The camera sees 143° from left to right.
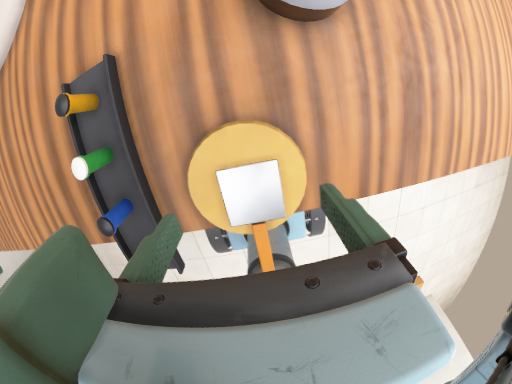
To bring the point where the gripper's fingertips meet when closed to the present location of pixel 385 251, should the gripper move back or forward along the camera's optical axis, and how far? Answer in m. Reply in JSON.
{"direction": "back", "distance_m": 0.095}

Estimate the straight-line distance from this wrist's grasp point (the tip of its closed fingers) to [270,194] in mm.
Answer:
88

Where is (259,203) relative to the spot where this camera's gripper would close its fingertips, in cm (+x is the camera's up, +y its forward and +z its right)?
(0.1, 8.8, 1.1)

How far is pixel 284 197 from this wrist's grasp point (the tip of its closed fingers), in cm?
9.9

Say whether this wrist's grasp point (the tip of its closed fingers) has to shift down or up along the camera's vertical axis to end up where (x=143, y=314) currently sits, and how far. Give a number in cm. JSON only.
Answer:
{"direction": "down", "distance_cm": 2.6}

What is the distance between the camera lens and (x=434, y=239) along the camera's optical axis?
146.0cm

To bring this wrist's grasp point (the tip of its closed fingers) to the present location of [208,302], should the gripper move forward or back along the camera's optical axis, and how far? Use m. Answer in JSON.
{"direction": "back", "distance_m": 0.097}

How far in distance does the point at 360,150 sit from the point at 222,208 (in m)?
0.19

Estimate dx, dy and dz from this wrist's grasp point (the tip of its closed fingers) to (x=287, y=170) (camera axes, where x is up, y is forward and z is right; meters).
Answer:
(0.038, 0.077, 0.042)

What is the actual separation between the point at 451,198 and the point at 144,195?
2.20 m

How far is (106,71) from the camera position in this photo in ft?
0.54

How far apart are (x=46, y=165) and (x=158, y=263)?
0.34 m

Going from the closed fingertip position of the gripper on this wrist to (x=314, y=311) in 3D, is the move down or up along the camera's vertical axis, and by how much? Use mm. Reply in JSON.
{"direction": "down", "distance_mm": 17}

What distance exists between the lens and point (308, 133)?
226mm

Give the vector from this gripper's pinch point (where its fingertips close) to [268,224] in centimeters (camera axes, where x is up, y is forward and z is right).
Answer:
(-2.7, 10.5, 2.2)

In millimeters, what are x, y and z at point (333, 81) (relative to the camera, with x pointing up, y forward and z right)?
(127, 201, 89)

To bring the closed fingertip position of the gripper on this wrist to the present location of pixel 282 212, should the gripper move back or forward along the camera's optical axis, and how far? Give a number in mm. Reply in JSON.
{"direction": "forward", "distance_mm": 94}

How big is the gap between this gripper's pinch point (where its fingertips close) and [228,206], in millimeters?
92

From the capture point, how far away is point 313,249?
1.39 metres

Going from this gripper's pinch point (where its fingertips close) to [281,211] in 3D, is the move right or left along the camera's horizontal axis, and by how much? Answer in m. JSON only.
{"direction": "right", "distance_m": 0.037}
